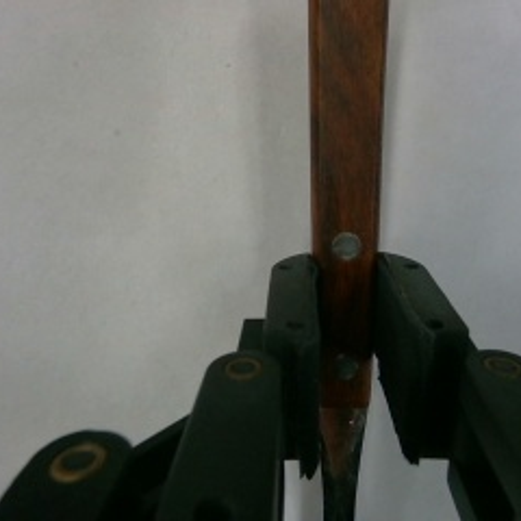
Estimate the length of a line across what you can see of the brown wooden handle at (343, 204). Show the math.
Physical size ≈ 1.2 cm
Opposite edges: (313, 204), (378, 204)
Size in pixels = 378 - 313 = 65 px
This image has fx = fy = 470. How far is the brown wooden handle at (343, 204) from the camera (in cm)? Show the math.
Distance from the camera = focal length · physical size / size in pixels = 470 · 1.2 / 65 = 8.7 cm
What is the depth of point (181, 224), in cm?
12.2
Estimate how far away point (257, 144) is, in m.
0.122
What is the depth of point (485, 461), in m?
0.062
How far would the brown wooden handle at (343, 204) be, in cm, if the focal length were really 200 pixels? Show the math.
Distance from the camera = focal length · physical size / size in pixels = 200 · 1.2 / 65 = 3.7 cm
